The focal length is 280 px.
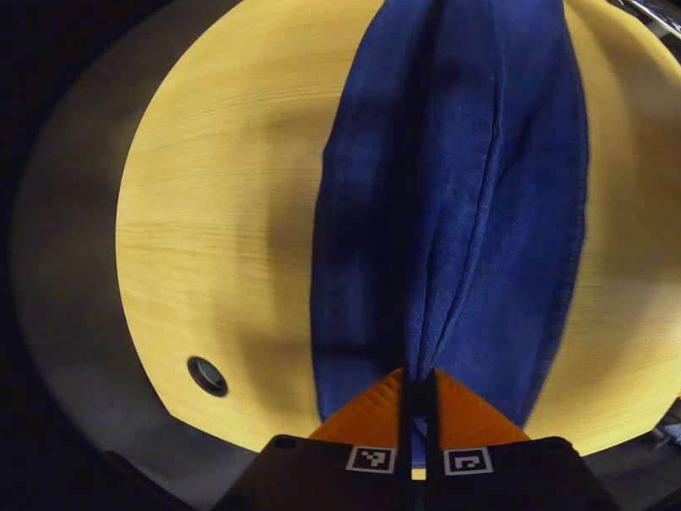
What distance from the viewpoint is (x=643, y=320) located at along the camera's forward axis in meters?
0.117

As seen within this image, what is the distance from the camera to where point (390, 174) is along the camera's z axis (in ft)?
0.486

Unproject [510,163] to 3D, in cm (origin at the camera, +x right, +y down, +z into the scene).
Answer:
(9.6, -6.4, 12.9)

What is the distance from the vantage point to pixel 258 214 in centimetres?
19.0

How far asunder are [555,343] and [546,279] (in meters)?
0.059

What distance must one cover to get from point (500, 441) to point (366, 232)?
13.4 cm

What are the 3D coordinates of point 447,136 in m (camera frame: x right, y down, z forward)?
(0.056, -0.078, 0.132)

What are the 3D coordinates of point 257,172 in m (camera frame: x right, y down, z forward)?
(-0.065, -0.068, 0.187)

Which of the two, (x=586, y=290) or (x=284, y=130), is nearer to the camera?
(x=586, y=290)

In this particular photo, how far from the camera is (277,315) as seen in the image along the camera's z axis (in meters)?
0.193

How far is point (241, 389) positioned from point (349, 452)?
20.8 cm

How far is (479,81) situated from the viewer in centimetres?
12.1

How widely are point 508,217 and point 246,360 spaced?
237 mm

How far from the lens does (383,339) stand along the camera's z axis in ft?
0.529

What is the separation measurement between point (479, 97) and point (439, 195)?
0.259 ft

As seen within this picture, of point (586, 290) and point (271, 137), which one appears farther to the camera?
point (271, 137)

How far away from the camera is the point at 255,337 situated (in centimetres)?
20.6

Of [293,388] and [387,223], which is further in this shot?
[293,388]

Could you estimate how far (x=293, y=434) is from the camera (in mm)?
218

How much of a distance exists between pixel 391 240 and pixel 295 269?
66 millimetres

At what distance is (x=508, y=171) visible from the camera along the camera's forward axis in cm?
13.0
